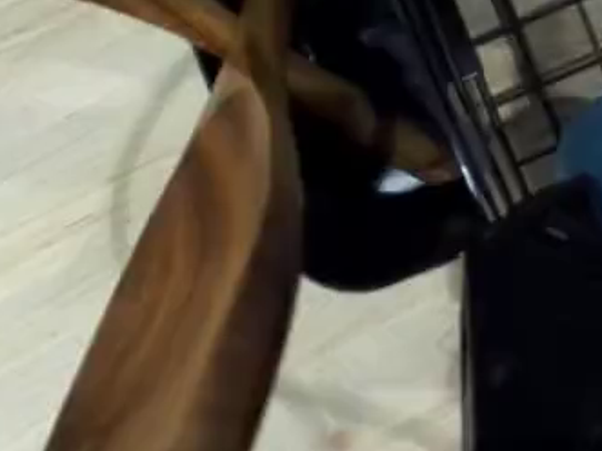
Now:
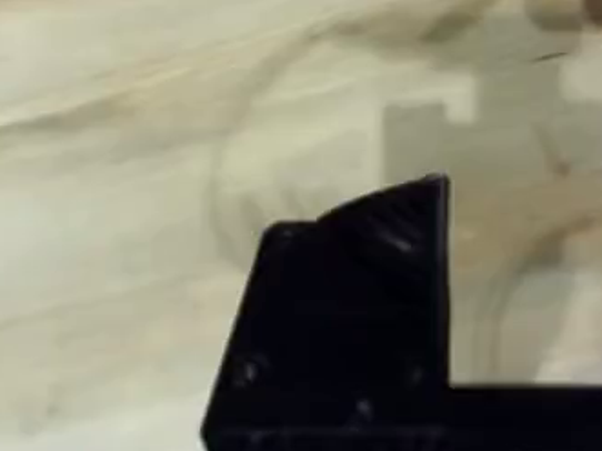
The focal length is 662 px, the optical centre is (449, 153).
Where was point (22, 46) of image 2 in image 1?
out of view
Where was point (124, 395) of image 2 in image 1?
out of view
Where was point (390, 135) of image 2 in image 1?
out of view
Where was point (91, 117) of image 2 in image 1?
out of view
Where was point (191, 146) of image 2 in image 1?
out of view
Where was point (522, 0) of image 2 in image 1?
hidden
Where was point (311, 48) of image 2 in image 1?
out of view
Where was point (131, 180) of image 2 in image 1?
out of view
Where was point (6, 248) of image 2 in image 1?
out of view
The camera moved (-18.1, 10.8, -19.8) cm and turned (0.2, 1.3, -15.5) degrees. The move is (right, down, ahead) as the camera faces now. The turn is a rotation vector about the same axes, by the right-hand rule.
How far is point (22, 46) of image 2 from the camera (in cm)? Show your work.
Same point in image 1: out of view, so can't triangulate
Depth by eye ≈ 47.3 cm
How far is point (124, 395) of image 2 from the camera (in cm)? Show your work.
Same point in image 1: out of view, so can't triangulate
Depth by eye ≈ 49.1 cm
